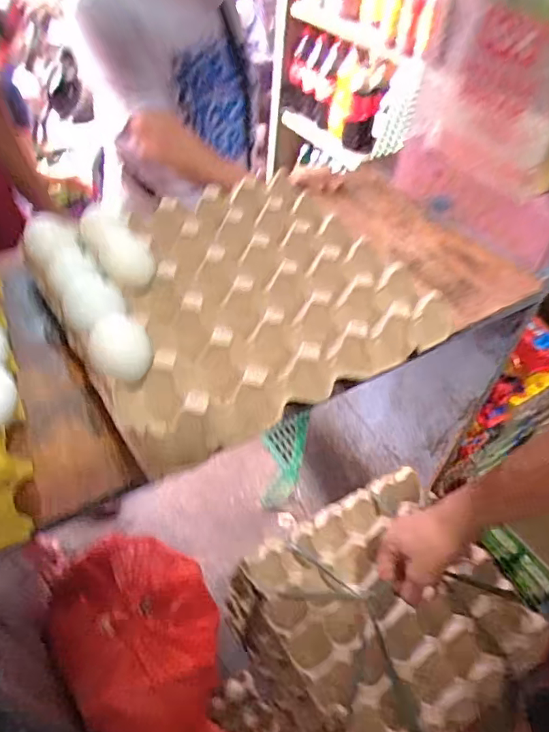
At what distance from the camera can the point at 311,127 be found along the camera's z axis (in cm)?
225.5

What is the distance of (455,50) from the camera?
1.650ft

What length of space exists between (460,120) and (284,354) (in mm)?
312

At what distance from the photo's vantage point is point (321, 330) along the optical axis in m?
0.436

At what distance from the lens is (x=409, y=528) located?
0.536 m

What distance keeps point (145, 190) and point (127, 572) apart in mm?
693

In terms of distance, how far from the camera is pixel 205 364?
40.0cm

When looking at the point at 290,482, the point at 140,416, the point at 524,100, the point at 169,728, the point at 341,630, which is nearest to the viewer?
the point at 140,416

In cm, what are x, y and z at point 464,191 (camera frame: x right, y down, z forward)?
(20.7, -19.0, 56.6)

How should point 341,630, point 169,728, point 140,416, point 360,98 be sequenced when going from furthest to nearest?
point 360,98
point 169,728
point 341,630
point 140,416

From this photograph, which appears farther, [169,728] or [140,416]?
[169,728]

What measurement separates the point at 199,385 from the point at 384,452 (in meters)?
0.581

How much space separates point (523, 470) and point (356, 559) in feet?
0.886

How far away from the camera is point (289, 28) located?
194.1 cm

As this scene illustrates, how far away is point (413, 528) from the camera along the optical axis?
0.532 meters

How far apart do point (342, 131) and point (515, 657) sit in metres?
1.807

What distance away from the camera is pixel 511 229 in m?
0.551

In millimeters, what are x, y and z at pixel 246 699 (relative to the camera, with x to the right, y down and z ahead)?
(-54, 632, 990)

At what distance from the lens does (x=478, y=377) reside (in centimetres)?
65.9

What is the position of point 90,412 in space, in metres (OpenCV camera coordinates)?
(-0.141, 0.035, 0.400)

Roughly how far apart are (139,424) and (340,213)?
1.170 feet

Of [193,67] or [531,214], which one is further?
[193,67]

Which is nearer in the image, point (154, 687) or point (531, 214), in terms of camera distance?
point (531, 214)
